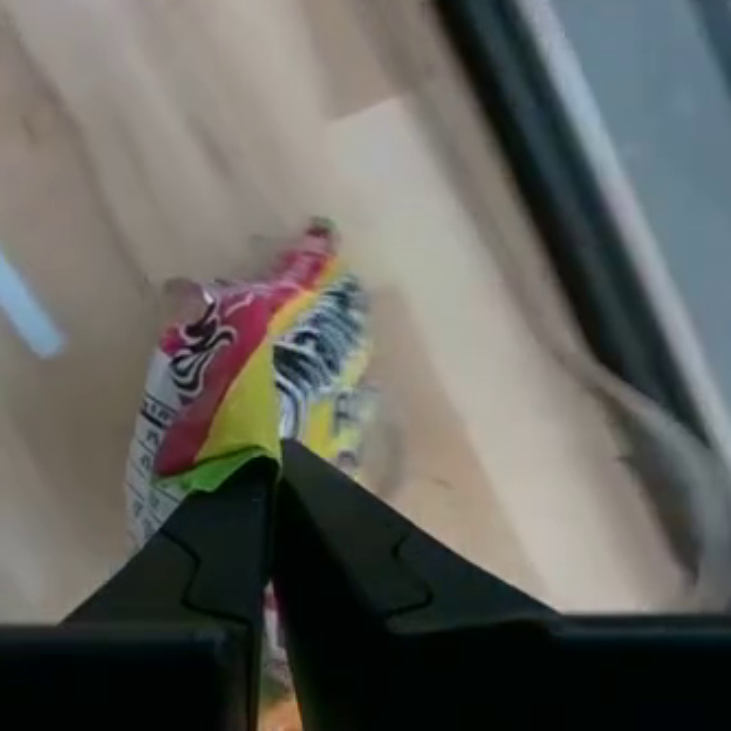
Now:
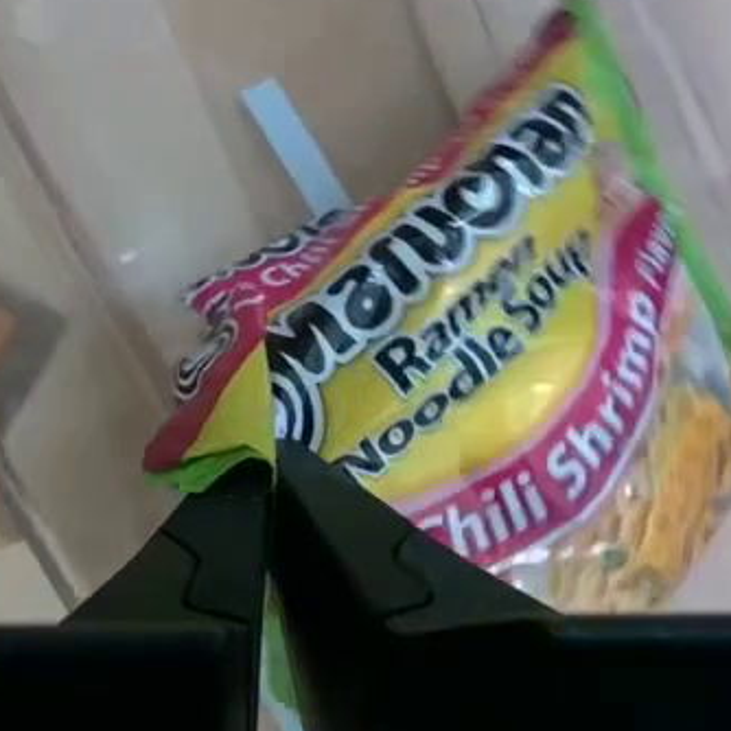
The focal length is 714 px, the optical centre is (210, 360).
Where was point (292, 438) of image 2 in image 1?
moved
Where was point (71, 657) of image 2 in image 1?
on the gripper
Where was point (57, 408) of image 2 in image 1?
out of view
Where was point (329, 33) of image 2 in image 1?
[35, 206]
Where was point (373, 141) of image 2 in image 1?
[78, 290]
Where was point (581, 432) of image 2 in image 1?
hidden
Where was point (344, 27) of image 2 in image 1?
[47, 201]
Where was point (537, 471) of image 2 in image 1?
hidden
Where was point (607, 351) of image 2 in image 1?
hidden
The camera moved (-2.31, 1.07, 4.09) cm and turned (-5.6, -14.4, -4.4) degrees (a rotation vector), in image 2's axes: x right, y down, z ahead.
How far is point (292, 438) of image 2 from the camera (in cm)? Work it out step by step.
Match in image 1: it moved, so can't triangulate
Depth ~ 10.7 cm
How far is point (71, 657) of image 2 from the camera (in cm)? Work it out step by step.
Match in image 1: it moves with the camera, so can't triangulate
Depth ~ 3.4 cm
